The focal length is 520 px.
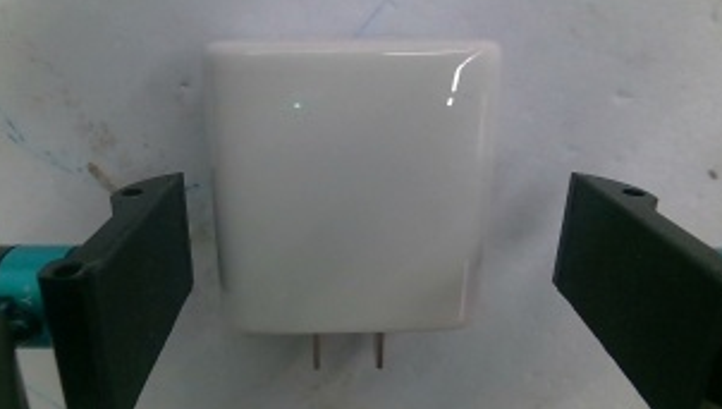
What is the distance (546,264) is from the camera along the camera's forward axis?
120 millimetres

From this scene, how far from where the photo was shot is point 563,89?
0.107 m

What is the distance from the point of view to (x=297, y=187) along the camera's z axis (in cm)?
8.0

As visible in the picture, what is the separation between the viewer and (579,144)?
0.111 metres

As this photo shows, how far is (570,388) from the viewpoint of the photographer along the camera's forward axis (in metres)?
0.131

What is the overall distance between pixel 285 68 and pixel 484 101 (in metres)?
0.030

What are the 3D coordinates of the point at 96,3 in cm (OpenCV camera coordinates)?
(-5.0, -3.8, 9.5)

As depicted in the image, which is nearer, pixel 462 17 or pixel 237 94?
pixel 237 94

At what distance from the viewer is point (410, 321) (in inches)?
3.47

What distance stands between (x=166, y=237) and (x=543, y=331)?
0.089 metres

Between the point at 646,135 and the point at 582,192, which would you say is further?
the point at 646,135

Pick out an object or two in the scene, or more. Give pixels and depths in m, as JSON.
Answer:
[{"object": "white charger", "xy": [355, 185], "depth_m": 0.080}]

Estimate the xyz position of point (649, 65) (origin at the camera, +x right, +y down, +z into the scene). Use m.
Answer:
(0.057, -0.028, 0.107)

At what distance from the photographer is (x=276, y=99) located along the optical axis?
0.076 meters

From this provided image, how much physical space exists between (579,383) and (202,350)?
9.2 cm

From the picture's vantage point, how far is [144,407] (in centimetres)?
12.5

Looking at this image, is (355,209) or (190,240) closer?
(355,209)
